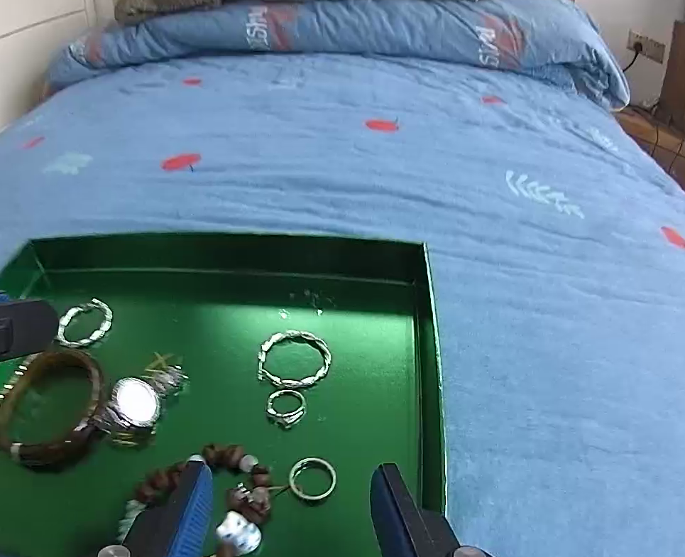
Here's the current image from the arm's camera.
what is distance between the spot at (326,301) and the spot at (15,371)
In m, please.
0.21 m.

Is the spot at (326,301) in front of the spot at (1,79), as seen from the camera?
Yes.

Depth of the spot at (648,513) from the viewer (m)?
0.17 m.

how far the spot at (648,513) from the spot at (1,79)
In m, please.
1.68 m.

For this photo, is the spot at (15,371) or the spot at (299,507) closer to the camera?
The spot at (299,507).

what depth is the spot at (638,521) at
In m, please.
0.16 m.

